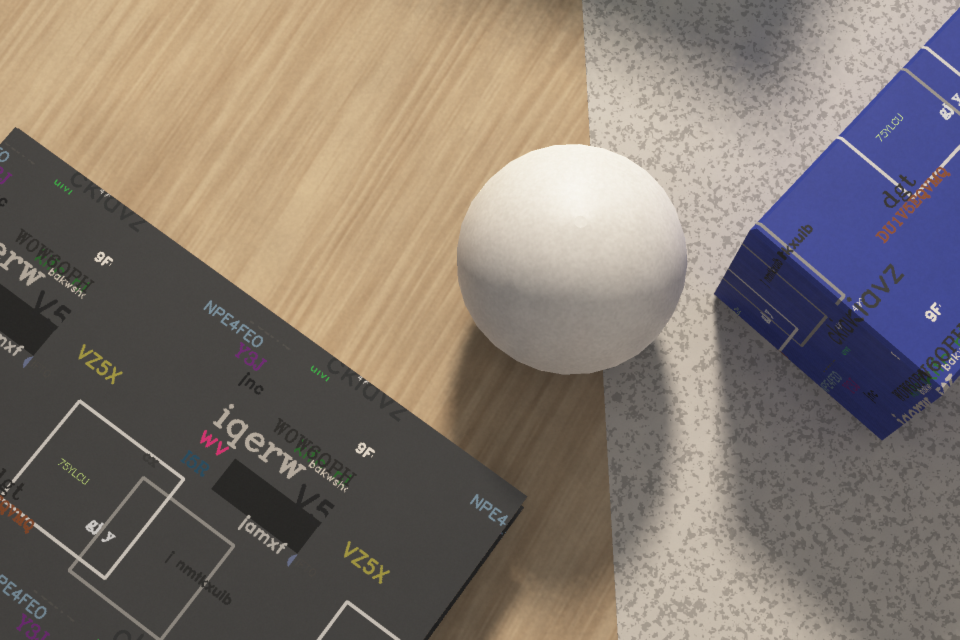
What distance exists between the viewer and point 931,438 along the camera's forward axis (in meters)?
0.310

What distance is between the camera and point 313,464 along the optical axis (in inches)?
11.51

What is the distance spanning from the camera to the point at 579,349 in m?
0.282

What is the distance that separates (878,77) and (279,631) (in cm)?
16.6

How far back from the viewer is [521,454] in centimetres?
30.7

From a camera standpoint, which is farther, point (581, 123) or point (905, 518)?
point (581, 123)

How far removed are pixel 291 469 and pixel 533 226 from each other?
0.210ft

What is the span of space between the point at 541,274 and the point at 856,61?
99mm

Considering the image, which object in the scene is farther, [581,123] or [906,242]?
[581,123]

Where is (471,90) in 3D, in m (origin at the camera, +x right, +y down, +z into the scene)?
(-0.002, -0.047, 0.328)

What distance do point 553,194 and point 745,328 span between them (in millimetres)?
60

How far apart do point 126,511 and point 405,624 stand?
0.055 meters

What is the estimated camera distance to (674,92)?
0.328 metres

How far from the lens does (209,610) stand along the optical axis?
285 mm

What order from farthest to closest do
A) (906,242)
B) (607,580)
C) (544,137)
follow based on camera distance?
(544,137)
(607,580)
(906,242)

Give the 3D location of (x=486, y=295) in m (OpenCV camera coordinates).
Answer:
(0.001, -0.004, 0.283)

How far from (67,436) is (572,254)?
0.100 metres

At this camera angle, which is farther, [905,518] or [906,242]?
[905,518]

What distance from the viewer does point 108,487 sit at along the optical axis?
0.952ft

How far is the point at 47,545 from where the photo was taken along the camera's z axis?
0.942ft

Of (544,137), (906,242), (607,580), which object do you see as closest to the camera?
(906,242)

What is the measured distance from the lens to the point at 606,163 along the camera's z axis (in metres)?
0.283

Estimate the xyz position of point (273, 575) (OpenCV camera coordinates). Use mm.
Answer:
(-37, 46, 287)
